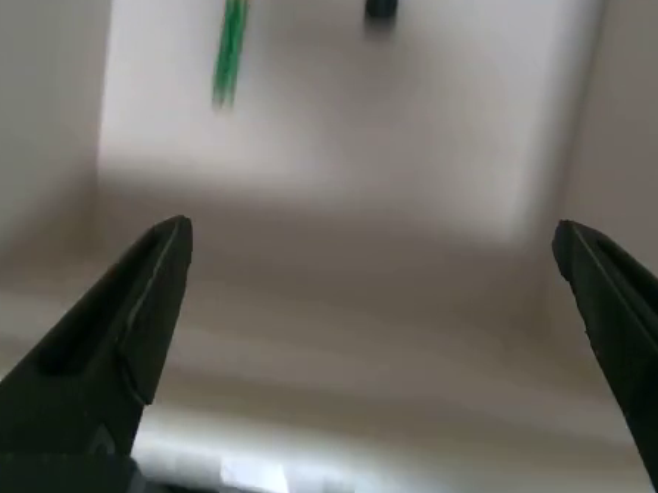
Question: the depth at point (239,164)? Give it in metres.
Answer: 0.355 m

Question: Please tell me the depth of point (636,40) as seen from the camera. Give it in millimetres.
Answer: 275 mm

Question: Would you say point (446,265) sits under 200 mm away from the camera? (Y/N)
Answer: N

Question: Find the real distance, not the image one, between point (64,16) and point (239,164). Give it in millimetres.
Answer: 137 mm

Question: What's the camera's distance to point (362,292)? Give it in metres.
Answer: 0.365 m

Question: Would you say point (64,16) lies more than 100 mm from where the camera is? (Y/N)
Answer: Y

